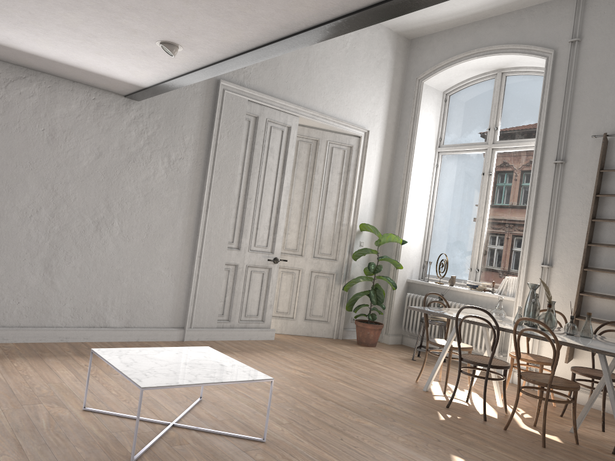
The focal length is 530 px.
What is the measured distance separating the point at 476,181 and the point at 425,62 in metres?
1.86

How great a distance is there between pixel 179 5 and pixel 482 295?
5132mm

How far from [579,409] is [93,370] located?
4.53m

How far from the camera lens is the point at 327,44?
6878 mm

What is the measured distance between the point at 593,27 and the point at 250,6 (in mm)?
4616

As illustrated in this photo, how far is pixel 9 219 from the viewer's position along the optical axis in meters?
4.76

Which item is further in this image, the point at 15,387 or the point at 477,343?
the point at 477,343

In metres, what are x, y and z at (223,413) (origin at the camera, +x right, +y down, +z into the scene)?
(-0.58, 1.24, 3.69)

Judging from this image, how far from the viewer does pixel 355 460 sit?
319 centimetres

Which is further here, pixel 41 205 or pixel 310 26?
pixel 41 205

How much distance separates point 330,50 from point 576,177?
11.0 ft

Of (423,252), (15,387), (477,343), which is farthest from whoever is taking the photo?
(423,252)

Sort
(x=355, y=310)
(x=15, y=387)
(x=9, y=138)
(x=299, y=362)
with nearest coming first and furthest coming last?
(x=15, y=387) < (x=9, y=138) < (x=299, y=362) < (x=355, y=310)

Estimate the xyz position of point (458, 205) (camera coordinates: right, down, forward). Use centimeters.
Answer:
(212, -41, 746)

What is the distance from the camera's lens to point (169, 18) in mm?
3162

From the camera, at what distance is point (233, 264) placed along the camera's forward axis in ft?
20.6

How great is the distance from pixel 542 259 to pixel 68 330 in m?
5.01

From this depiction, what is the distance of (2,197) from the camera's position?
471 cm

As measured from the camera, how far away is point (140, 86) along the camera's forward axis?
15.9 ft

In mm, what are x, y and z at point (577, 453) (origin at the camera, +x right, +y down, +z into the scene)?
(1962, 1588, 3871)

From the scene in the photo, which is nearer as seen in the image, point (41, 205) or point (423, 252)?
point (41, 205)

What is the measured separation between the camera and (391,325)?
24.6ft

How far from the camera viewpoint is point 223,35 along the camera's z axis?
3.30 meters
